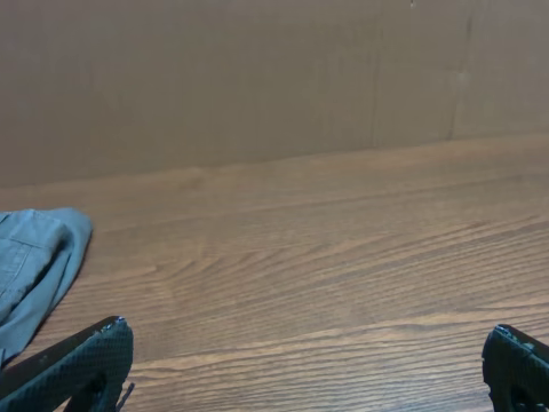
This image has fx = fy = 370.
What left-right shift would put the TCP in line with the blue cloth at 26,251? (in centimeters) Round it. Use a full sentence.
I need to move sideways to line up with the blue cloth at 26,251, and the move is 26 cm to the left.
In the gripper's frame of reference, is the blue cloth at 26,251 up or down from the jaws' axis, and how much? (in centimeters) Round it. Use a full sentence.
The gripper's vertical error to the blue cloth at 26,251, expressed in its own frame, is 11 cm down.
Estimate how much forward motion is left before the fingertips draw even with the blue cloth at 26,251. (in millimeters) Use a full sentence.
The forward offset of the blue cloth at 26,251 from the gripper's fingertips along the tool axis is 216 mm.
